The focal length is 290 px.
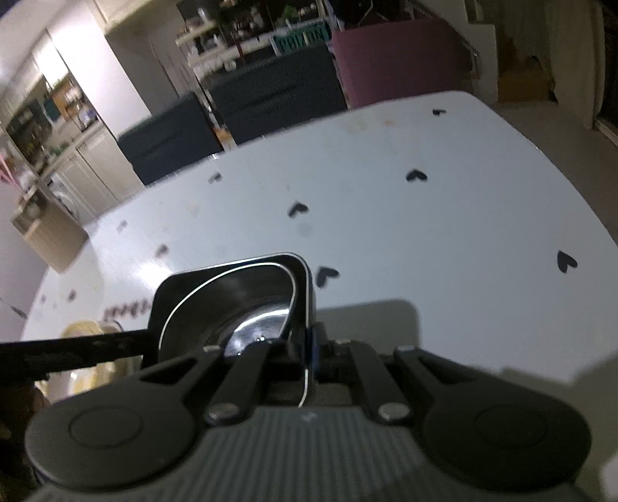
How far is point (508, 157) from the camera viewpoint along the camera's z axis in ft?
1.006

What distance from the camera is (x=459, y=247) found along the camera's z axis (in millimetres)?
258

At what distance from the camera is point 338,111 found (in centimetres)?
83.0

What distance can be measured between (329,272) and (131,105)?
2.287m

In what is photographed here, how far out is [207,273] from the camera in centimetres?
18.6

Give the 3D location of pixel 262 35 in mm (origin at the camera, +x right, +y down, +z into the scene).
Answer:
(-313, -1500, 1436)

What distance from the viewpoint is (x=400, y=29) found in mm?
1205

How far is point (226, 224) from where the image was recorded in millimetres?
398

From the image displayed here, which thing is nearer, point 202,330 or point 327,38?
point 202,330

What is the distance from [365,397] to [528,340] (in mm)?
209

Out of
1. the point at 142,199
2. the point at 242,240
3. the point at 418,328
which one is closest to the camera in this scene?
the point at 418,328

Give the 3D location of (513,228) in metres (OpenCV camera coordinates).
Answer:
(0.215, -0.038, 0.247)

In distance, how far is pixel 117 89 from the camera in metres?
1.502

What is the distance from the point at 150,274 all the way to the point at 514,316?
465mm

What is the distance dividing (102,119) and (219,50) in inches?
44.31

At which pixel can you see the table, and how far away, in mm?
(425, 231), 284 mm

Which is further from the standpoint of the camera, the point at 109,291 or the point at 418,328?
the point at 109,291

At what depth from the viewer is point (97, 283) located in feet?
1.461

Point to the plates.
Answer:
(85, 331)
